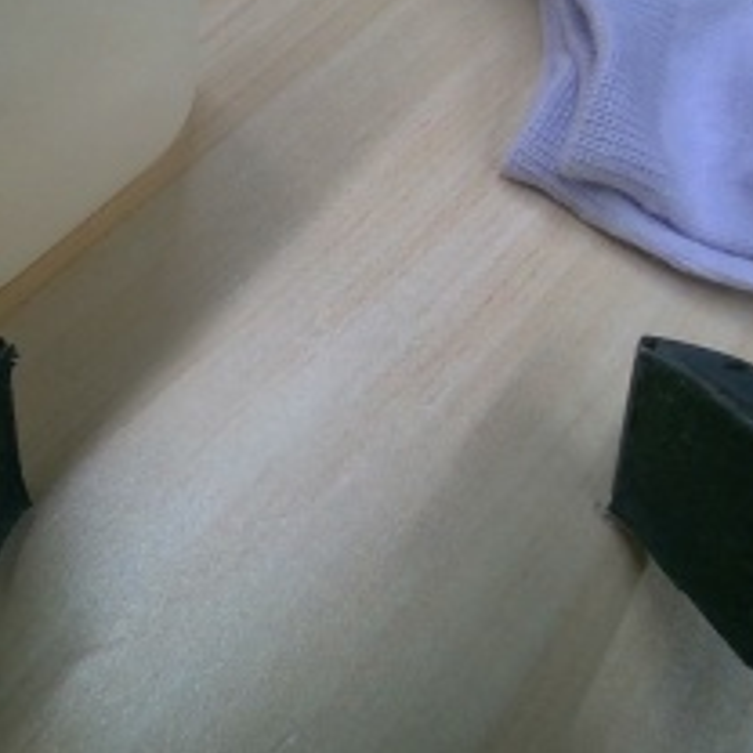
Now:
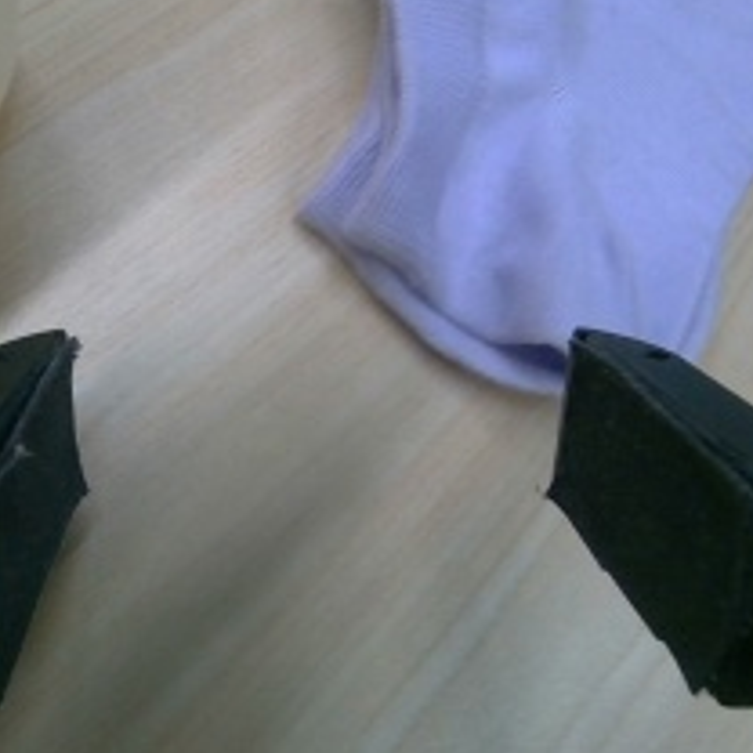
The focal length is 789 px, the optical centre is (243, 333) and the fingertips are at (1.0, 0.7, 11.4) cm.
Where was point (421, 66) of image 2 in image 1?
out of view
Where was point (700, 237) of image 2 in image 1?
out of view
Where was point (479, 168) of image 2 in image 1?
[691, 88]
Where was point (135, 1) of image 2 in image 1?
[294, 17]
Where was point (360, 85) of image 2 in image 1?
[533, 48]
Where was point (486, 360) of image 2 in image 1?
out of view
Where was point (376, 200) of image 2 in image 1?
[593, 120]
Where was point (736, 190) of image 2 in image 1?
out of view
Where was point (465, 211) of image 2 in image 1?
[687, 131]
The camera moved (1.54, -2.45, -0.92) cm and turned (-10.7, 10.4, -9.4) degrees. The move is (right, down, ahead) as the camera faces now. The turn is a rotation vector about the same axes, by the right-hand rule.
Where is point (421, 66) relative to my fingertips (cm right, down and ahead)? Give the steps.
In image 1: out of view, so can't triangulate
Estimated depth ≈ 13.2 cm
Right of the camera = (x - centre x) · depth / focal length = (421 - 243) · 13.2 / 789 = 3.0 cm
Down from the camera = (y - centre y) · depth / focal length = (66 - 333) · 13.2 / 789 = -4.5 cm
Offset = (right, down, depth) - fingertips = (3.0, -4.5, 13.2) - (1.0, 0.7, 11.4) = (2.0, -5.2, 1.8) cm
Between the fingers? no
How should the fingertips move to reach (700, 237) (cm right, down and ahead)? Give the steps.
In image 1: out of view, so can't triangulate
Estimated depth ≈ 14.9 cm
Right of the camera = (x - centre x) · depth / focal length = (700 - 243) · 14.9 / 789 = 8.6 cm
Down from the camera = (y - centre y) · depth / focal length = (237 - 333) · 14.9 / 789 = -1.8 cm
Offset = (right, down, depth) - fingertips = (8.6, -1.8, 14.9) - (1.0, 0.7, 11.4) = (7.6, -2.5, 3.5) cm
Between the fingers? no
